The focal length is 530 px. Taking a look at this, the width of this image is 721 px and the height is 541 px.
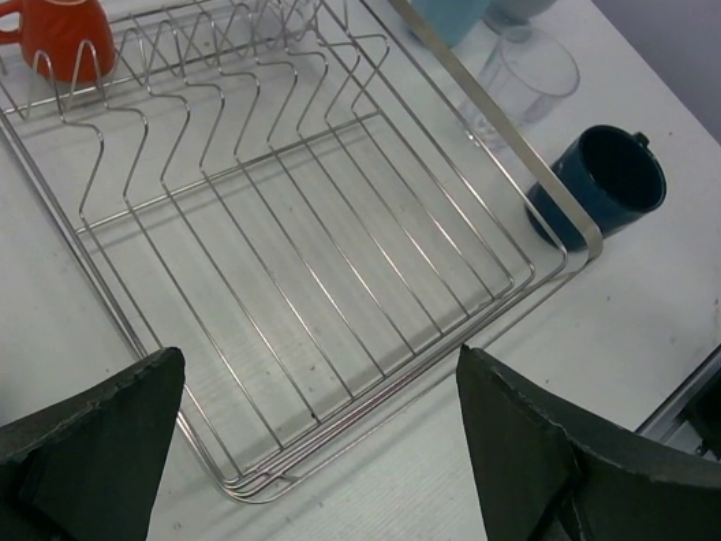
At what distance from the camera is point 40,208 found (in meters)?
0.370

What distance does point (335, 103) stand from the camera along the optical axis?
501 mm

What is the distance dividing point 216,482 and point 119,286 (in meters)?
0.150

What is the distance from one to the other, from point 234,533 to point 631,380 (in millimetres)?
364

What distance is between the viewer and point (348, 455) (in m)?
0.368

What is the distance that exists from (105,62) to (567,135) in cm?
46.3

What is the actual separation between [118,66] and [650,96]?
620 millimetres

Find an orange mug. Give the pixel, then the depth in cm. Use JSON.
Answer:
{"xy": [56, 23], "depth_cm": 35.8}

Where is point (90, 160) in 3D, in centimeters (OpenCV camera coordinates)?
(-20.4, -8.3, 39.8)

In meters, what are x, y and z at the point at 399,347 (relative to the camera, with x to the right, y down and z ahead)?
(0.030, 0.060, 0.414)

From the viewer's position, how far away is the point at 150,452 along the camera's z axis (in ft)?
0.391

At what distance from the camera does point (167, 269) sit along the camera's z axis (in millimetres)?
378

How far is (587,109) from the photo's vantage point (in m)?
0.629

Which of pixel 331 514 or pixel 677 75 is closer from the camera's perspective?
pixel 331 514

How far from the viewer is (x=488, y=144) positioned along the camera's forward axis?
545 mm

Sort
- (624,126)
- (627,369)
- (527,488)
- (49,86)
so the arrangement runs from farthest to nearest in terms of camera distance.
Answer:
1. (624,126)
2. (627,369)
3. (49,86)
4. (527,488)

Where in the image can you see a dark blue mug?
[604, 186]

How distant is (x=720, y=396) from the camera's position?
0.485 meters

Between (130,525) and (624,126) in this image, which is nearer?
(130,525)
